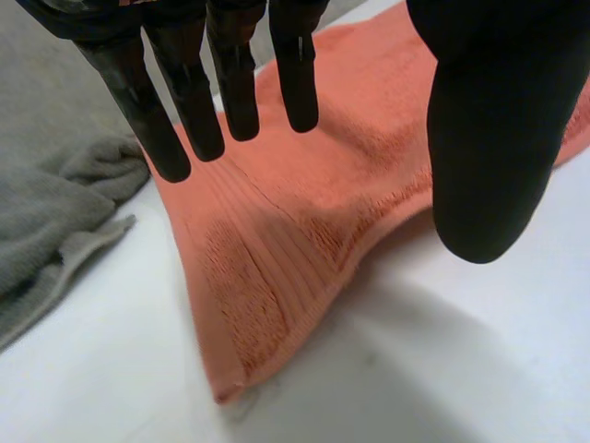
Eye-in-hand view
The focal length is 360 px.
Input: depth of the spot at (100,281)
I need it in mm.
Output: 274
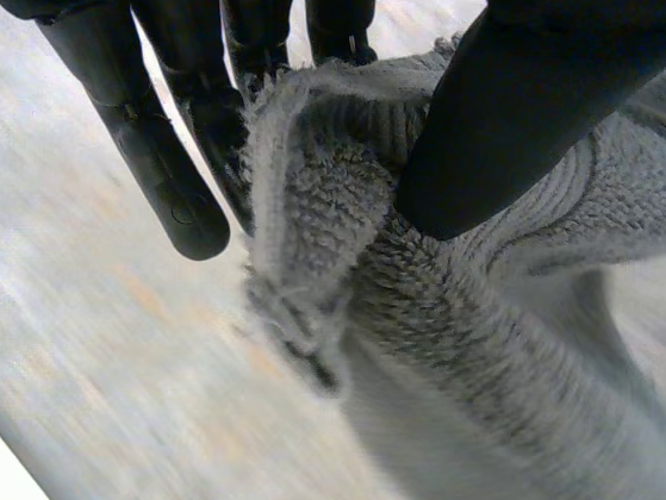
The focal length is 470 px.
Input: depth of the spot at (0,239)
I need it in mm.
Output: 577
